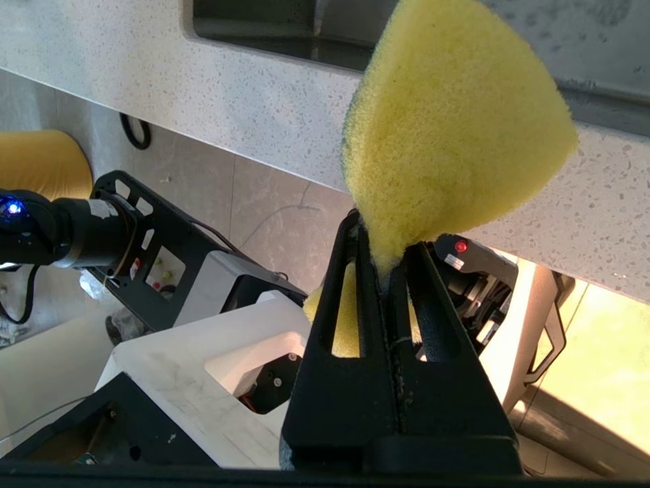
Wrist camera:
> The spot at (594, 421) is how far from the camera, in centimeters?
The camera is separated from the spot at (594, 421) by 118.2 centimeters.
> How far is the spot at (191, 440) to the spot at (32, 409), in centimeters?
The estimated distance from the spot at (32, 409) to the spot at (191, 440) is 173.6 centimeters.
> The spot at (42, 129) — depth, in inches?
The spot at (42, 129) sits 92.2 inches from the camera.
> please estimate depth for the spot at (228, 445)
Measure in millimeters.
In camera coordinates, the spot at (228, 445) has a depth of 255 millimeters.
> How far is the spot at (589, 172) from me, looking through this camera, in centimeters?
The distance from the camera to the spot at (589, 172) is 28.0 centimeters.
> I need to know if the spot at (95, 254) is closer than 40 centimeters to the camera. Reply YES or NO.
NO
